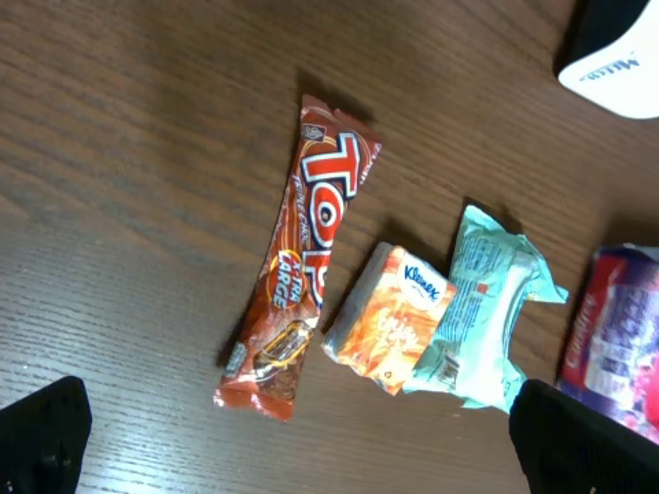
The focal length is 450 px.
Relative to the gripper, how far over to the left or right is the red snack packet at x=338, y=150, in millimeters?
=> right by 21
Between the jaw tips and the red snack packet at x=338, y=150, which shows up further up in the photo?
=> the red snack packet at x=338, y=150
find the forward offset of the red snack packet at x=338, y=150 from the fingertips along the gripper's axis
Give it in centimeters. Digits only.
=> 15.5
